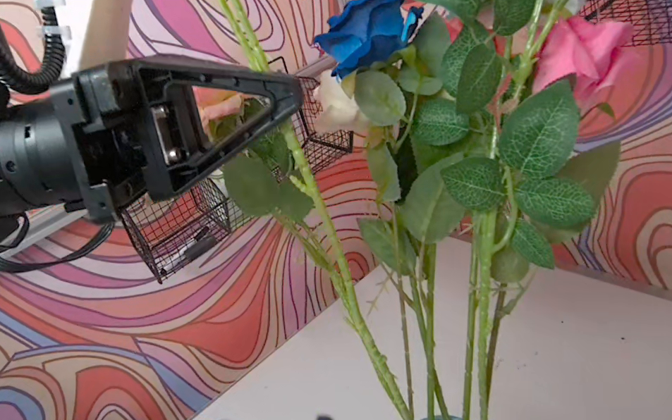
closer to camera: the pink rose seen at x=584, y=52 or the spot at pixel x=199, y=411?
the pink rose seen at x=584, y=52
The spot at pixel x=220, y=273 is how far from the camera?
approx. 83.1 centimeters
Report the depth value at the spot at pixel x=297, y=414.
approx. 71.5 centimeters
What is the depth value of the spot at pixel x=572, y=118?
approx. 25.9 centimeters
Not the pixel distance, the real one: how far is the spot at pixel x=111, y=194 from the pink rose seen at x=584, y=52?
approx. 25.7 centimeters
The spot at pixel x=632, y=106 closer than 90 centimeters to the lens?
yes
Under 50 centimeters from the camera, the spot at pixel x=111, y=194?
yes
